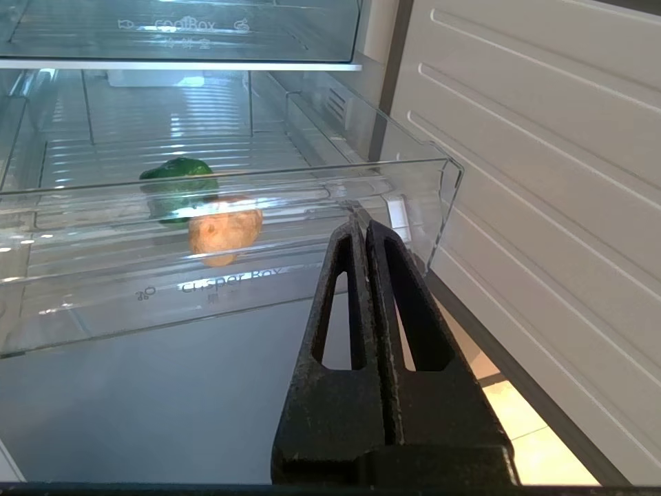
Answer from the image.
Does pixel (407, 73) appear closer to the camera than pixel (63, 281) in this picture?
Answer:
no
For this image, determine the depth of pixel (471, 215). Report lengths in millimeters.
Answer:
479 millimeters
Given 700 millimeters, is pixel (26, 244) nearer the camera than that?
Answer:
yes
